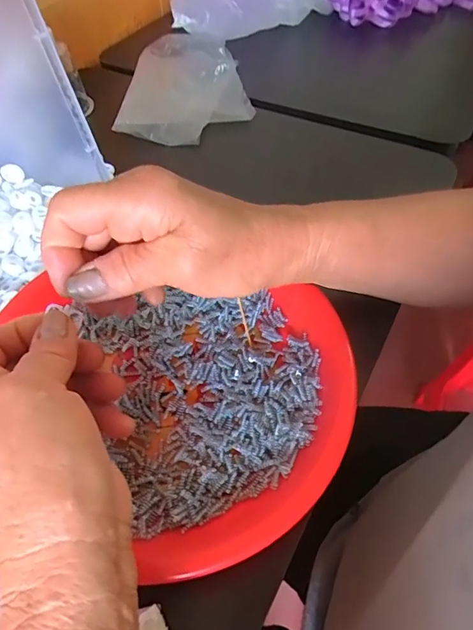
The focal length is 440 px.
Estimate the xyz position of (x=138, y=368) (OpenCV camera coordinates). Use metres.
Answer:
(-0.065, 0.035, 0.293)

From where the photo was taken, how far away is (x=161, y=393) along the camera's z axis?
0.926ft

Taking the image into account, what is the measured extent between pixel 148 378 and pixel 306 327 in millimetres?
111

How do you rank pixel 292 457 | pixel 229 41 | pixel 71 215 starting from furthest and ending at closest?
pixel 229 41, pixel 292 457, pixel 71 215

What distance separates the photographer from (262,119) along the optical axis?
531mm

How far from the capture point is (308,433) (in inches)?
10.15

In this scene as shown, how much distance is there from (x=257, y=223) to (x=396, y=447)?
0.288 metres

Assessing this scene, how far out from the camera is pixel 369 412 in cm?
48.3

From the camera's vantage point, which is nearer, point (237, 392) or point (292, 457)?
point (292, 457)

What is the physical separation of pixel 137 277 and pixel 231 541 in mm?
140

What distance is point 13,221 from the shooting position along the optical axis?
0.351m

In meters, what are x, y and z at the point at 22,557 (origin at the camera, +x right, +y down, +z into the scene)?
(-0.072, 0.082, 0.150)

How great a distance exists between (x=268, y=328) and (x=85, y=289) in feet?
0.443

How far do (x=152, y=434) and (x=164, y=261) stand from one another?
11.5cm

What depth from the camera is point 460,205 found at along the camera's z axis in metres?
0.296

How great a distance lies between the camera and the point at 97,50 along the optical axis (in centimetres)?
62.8

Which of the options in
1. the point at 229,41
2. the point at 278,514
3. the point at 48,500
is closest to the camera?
the point at 48,500

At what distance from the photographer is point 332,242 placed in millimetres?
244

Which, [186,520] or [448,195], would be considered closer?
[186,520]

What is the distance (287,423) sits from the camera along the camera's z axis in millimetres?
264

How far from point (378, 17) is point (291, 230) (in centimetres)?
58.8

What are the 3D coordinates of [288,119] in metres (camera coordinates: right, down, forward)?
(0.060, -0.226, 0.513)

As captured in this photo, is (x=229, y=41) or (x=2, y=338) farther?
(x=229, y=41)
